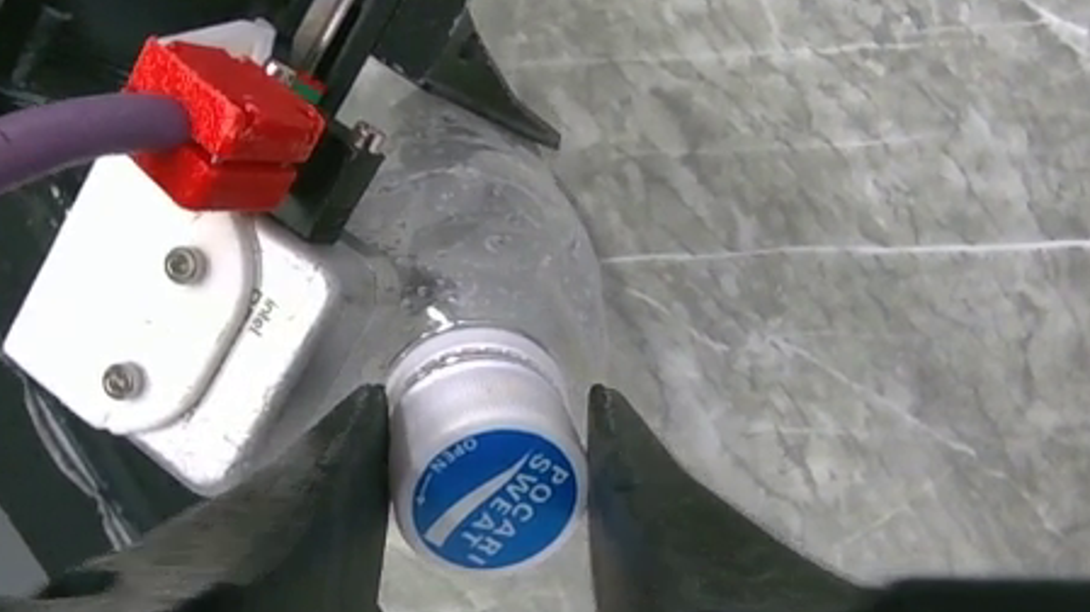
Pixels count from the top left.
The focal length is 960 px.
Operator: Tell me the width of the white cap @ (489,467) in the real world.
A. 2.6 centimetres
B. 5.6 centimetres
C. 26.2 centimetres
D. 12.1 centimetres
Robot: A.
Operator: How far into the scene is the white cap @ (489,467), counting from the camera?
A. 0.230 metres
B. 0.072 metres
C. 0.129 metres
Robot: C.
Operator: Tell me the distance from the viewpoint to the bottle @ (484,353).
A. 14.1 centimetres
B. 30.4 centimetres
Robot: A.
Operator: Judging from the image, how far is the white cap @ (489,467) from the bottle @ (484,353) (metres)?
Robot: 0.019 metres
